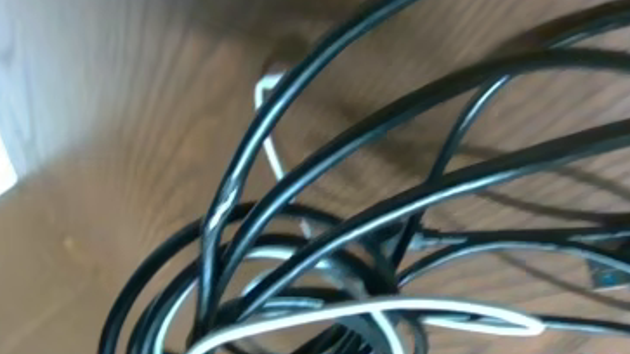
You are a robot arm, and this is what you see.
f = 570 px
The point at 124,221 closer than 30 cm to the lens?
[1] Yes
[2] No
[2] No
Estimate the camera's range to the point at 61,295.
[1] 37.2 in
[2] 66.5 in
[1] 37.2 in
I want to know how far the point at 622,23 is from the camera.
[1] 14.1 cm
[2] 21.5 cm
[1] 14.1 cm
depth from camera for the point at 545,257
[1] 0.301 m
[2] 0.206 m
[2] 0.206 m
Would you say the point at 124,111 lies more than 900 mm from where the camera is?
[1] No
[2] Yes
[1] No
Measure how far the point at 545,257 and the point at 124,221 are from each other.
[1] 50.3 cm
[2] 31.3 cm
[1] 50.3 cm
